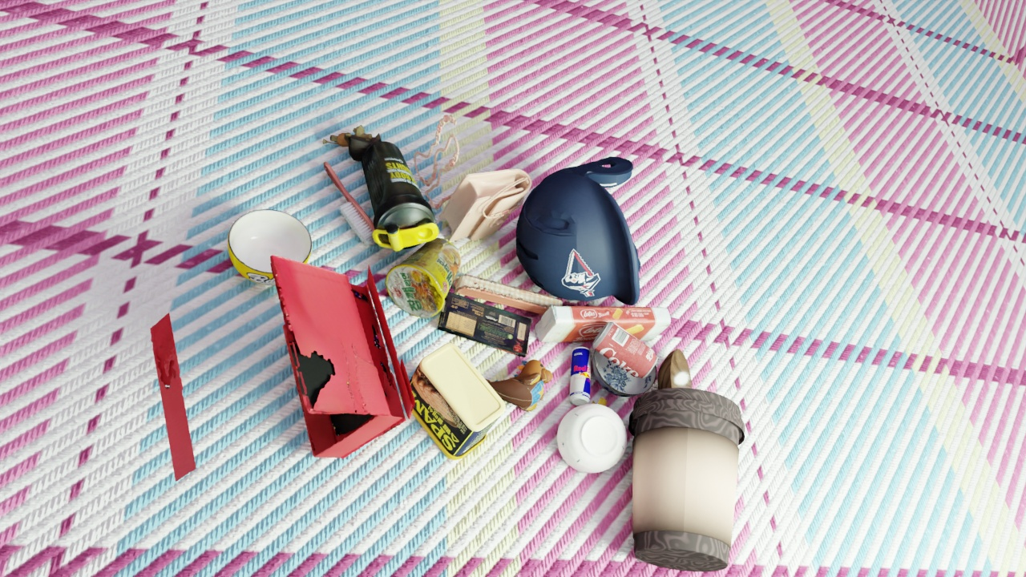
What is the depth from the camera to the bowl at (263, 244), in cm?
109.1
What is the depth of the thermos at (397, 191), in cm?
119.7
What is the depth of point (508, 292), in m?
1.190
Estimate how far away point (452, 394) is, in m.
1.006
